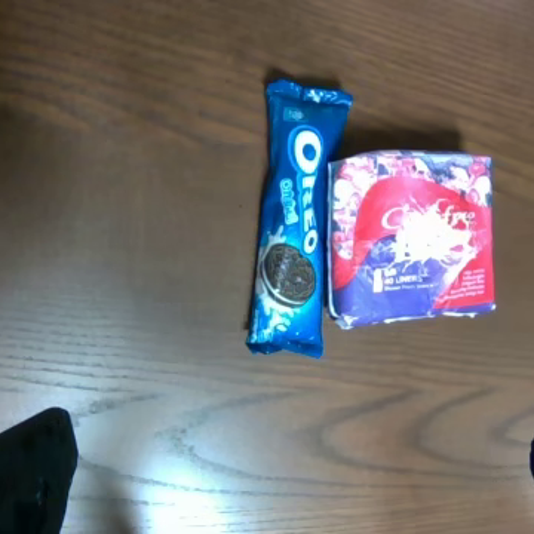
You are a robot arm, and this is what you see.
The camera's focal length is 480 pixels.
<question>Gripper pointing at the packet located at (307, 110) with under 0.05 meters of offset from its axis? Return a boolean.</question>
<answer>true</answer>
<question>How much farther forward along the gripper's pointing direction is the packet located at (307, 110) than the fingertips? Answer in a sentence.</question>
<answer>To be level with the packet located at (307, 110), the gripper must still advance 28.3 centimeters.</answer>
